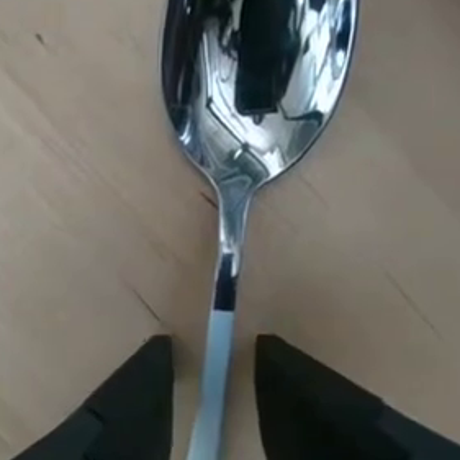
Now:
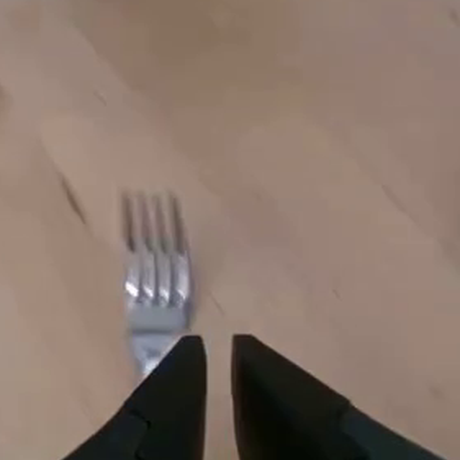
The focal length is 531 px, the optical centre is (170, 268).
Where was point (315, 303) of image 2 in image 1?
out of view
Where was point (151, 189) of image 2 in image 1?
out of view
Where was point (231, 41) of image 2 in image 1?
out of view
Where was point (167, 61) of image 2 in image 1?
out of view
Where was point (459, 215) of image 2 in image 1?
out of view
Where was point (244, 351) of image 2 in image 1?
on the gripper
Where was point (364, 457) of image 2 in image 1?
on the gripper
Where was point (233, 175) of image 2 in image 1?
out of view
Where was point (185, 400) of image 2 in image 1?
on the gripper
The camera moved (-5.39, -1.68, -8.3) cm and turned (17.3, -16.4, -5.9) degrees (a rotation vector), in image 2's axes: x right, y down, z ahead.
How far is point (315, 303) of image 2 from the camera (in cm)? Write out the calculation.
Match in image 1: out of view, so can't triangulate
Estimated depth: about 19.1 cm
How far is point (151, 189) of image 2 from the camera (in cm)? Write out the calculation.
Match in image 1: out of view, so can't triangulate
Estimated depth: about 22.4 cm
